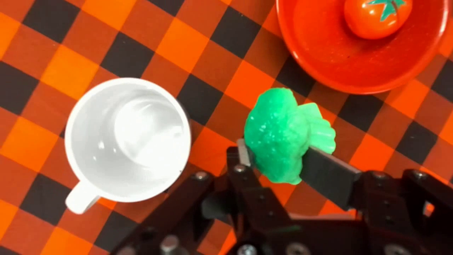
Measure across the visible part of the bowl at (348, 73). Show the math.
Physical span ~ 14.1 cm
Edges: (287, 47), (435, 47)
Span in the image = 435 - 287 = 148 px
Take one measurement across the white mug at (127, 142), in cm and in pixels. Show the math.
Physical span ~ 9.5 cm
Edges: (127, 77), (128, 202)
Span in the image = sqrt((128 - 127)**2 + (202 - 77)**2) = 125 px
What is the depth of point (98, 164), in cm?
22.2
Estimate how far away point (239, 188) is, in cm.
10.9
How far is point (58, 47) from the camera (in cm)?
26.5
